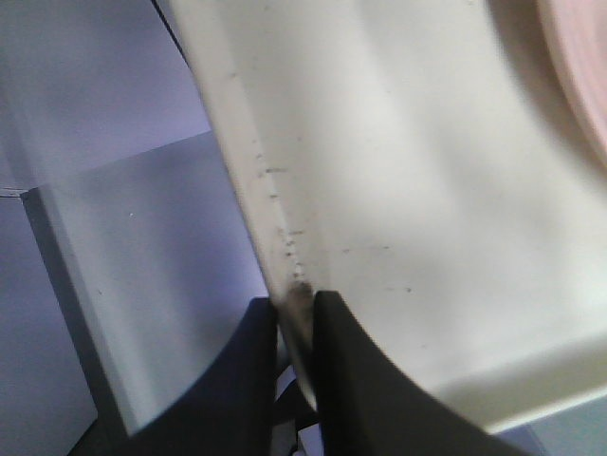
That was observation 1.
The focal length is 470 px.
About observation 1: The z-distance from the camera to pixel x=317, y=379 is 109 mm.
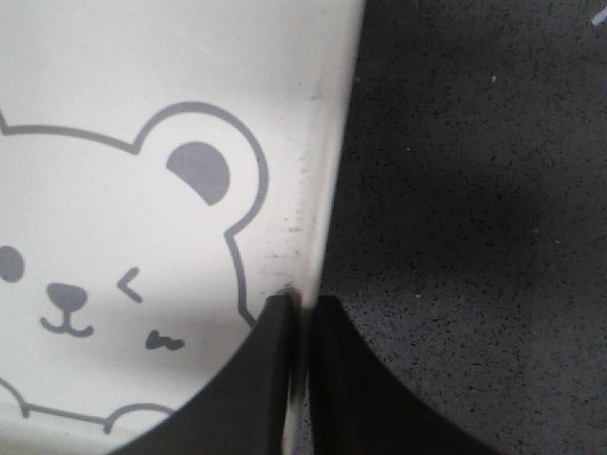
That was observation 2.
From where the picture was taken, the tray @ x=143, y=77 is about 119 mm away.
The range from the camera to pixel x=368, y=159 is 279 mm.
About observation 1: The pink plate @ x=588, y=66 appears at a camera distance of 126 mm.
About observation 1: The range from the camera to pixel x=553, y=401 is 128 mm.
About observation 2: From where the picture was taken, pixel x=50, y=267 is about 133 mm away.
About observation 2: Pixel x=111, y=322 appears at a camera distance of 134 mm.
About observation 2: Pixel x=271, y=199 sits 126 mm from the camera.
